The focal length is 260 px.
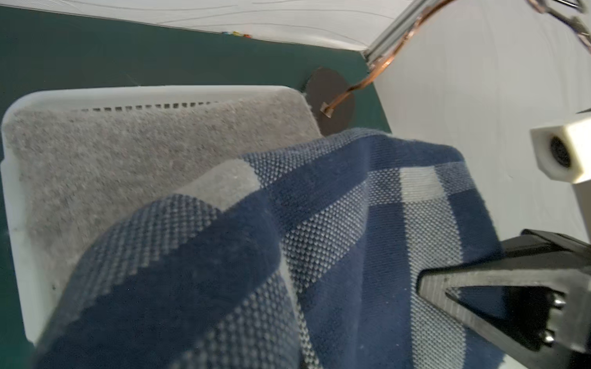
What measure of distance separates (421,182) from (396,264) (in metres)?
0.06

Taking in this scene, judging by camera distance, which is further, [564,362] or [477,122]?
[477,122]

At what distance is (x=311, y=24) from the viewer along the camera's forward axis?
0.57 metres

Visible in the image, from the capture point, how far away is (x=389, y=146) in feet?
0.59

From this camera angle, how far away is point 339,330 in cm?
11.2

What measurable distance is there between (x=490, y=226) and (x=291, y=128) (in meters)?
0.20

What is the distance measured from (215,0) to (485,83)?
524 millimetres

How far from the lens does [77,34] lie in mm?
353

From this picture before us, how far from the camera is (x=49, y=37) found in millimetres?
333

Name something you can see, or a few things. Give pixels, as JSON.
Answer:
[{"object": "white basket", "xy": [15, 220]}]

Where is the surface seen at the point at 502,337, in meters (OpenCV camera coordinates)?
(0.115, 0.082, 0.158)

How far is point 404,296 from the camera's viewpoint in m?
0.16

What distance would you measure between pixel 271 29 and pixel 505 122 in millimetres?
478

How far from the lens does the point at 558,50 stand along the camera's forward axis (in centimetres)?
49.1

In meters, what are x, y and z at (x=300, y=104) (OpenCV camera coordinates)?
(0.004, -0.090, 0.329)

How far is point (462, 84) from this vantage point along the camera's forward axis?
1.932 feet

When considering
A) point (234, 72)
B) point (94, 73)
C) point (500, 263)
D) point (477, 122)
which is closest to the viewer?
point (500, 263)

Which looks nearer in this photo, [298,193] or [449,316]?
[298,193]
